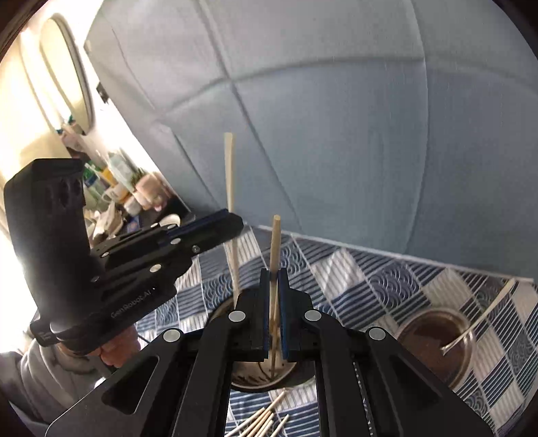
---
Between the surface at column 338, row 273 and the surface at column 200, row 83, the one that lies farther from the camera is the surface at column 338, row 273.
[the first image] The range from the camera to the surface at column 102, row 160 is sixty-five centimetres.
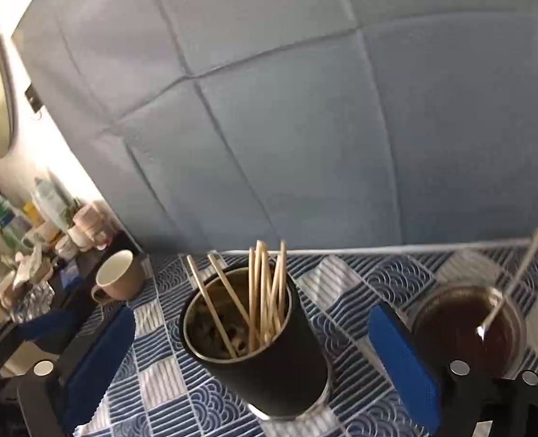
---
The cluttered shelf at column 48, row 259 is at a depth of sixty-six centimetres.
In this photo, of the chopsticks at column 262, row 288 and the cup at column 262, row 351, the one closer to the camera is the cup.
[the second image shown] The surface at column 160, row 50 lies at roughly thirty-two centimetres from the camera.
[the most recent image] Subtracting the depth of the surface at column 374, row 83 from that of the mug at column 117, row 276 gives twenty-eight centimetres.
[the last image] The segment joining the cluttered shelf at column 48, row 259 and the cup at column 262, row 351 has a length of seventy-seven centimetres.
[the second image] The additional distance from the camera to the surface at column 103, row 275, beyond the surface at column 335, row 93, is twenty-five centimetres.
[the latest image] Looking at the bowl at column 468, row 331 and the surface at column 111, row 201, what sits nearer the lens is the bowl at column 468, row 331.
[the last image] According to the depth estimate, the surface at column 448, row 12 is nineteen centimetres from the camera.
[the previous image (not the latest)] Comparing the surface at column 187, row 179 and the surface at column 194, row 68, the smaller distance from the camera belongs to the surface at column 194, row 68.
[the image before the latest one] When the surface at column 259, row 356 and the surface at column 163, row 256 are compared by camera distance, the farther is the surface at column 163, row 256.
